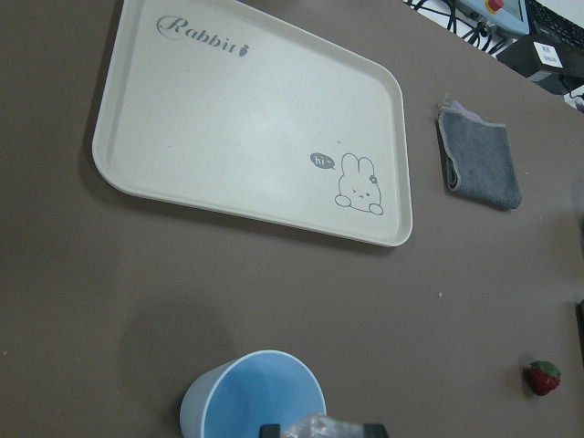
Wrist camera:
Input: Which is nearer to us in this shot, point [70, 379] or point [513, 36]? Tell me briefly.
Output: Point [70, 379], I think.
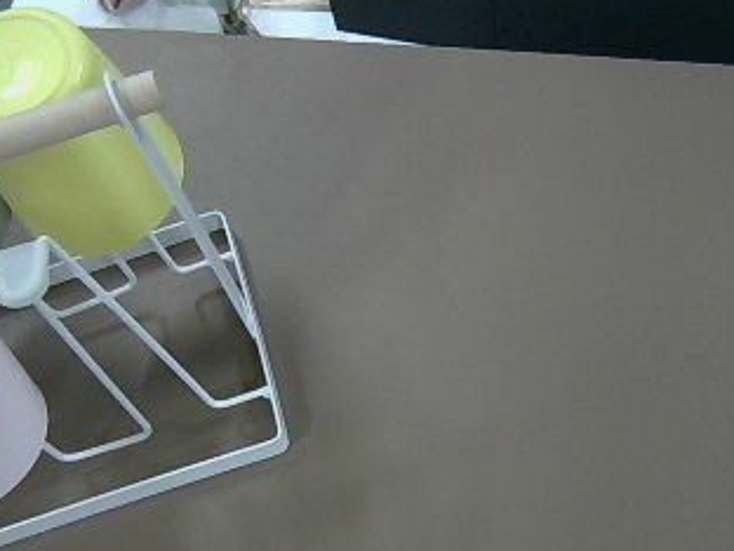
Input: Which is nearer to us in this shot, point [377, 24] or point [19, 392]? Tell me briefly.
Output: Point [19, 392], I think.
